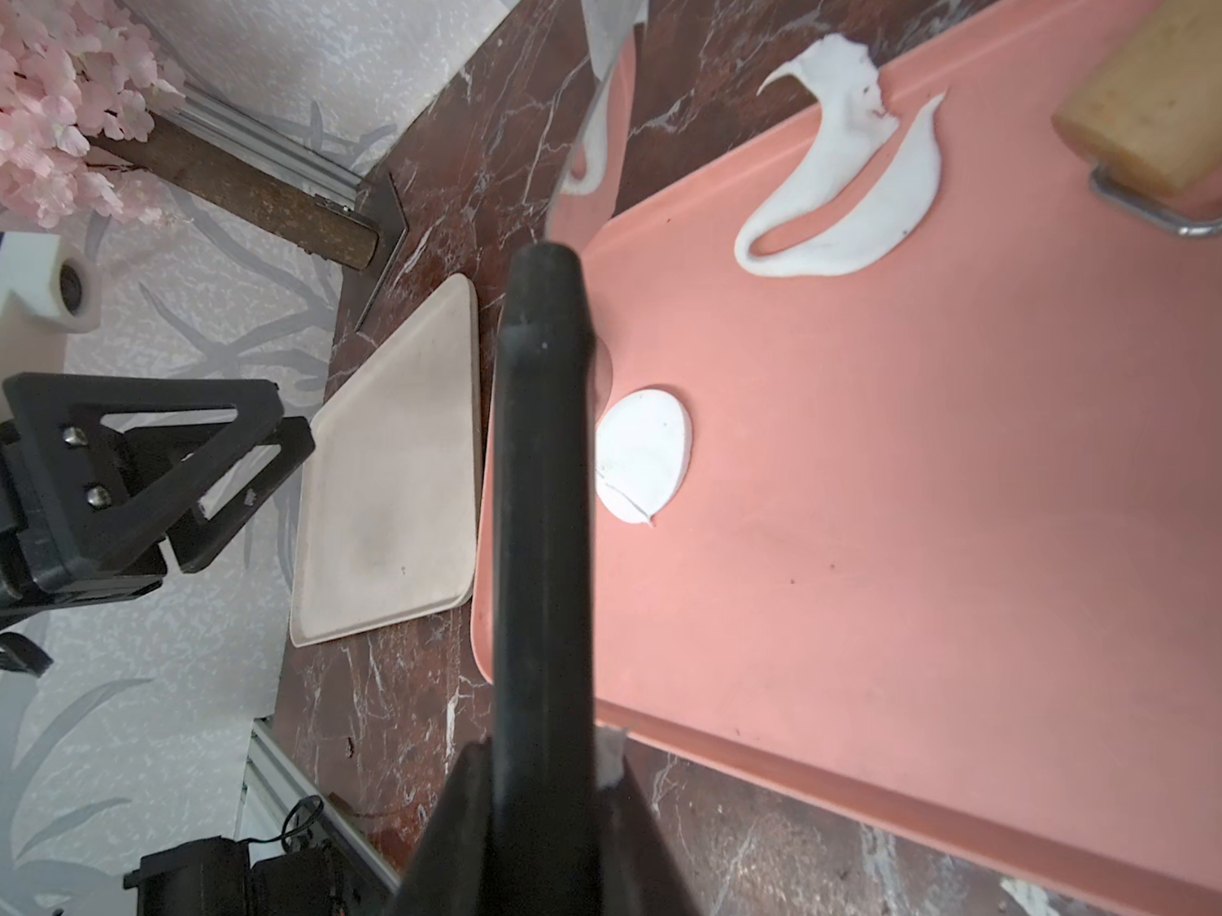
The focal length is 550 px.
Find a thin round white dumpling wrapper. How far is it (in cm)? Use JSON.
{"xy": [645, 429], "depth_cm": 29.5}
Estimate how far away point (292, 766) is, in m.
0.599
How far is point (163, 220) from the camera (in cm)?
56.5
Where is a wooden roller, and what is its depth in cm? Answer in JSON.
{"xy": [1176, 113], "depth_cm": 14.1}
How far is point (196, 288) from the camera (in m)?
0.718
